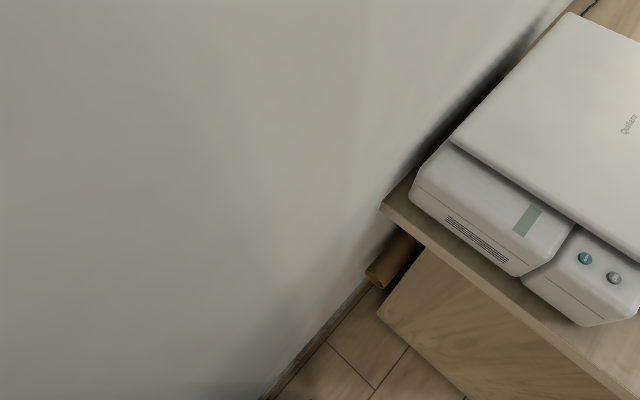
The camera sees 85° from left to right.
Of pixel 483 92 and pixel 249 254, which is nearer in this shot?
pixel 249 254

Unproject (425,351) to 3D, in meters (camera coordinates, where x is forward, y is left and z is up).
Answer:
(1.083, -0.327, -0.470)

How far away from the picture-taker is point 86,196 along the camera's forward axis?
13.3 centimetres

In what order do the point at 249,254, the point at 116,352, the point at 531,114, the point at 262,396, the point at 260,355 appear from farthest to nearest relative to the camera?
1. the point at 262,396
2. the point at 260,355
3. the point at 531,114
4. the point at 249,254
5. the point at 116,352

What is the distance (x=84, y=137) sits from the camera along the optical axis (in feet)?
0.386

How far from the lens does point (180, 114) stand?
143 millimetres

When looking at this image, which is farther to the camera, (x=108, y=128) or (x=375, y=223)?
(x=375, y=223)

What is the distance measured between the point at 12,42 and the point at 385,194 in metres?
0.510

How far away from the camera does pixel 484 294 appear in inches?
22.59

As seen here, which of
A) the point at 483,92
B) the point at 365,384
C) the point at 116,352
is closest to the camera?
the point at 116,352

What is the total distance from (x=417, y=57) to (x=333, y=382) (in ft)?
3.567

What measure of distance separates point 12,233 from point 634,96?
71.0 centimetres

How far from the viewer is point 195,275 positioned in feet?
0.790

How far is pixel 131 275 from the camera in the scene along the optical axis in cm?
18.5

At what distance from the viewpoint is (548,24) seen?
0.748 metres

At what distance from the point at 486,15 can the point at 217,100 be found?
349mm

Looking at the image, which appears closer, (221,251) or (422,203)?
(221,251)

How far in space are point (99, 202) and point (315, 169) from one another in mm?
169

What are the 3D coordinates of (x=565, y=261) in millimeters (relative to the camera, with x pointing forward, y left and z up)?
(423, -297, -74)

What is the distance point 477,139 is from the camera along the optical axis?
481 mm

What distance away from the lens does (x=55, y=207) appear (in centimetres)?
12.6

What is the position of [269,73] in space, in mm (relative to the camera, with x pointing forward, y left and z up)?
(168, 24, 61)

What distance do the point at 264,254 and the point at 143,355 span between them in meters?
0.119
